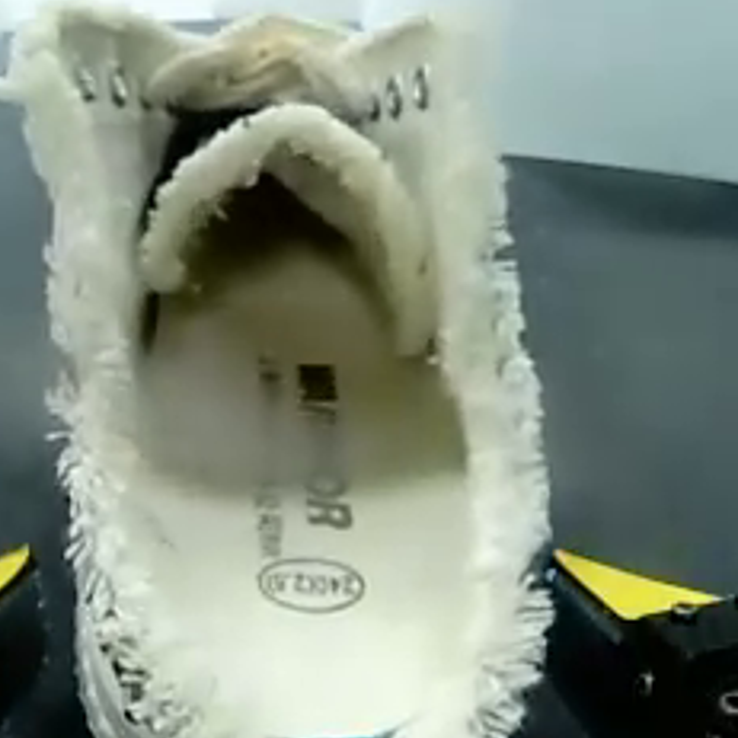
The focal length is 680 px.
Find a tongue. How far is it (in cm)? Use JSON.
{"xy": [308, 148], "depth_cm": 12.4}
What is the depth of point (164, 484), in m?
0.122
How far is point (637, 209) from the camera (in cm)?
31.0
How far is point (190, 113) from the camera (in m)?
0.174
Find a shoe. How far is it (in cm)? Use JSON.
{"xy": [301, 384], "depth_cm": 14.8}
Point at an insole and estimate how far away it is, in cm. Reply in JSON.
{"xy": [301, 496], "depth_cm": 12.3}
